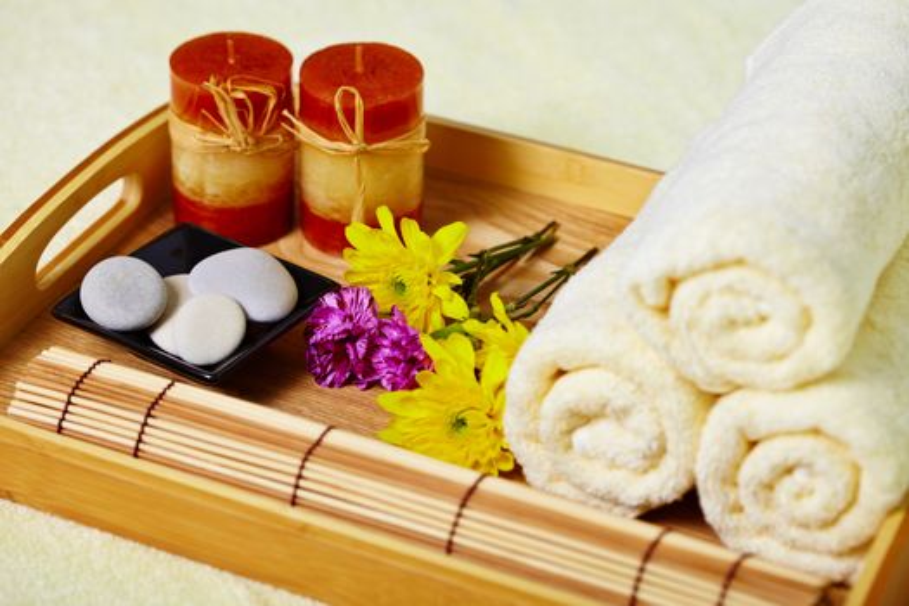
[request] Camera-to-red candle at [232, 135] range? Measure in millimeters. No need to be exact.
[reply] 1176 mm
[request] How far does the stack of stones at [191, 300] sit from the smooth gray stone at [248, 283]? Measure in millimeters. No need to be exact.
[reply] 29 mm
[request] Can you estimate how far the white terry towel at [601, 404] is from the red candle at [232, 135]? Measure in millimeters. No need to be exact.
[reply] 285 mm
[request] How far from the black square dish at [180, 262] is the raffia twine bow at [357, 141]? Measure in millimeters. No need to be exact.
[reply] 108 mm
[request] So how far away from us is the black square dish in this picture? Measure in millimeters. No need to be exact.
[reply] 1169 mm
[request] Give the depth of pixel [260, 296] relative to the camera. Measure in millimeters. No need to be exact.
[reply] 1120 mm
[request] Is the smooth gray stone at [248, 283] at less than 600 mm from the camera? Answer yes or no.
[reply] No
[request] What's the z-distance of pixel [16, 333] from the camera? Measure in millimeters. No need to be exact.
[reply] 1151 mm
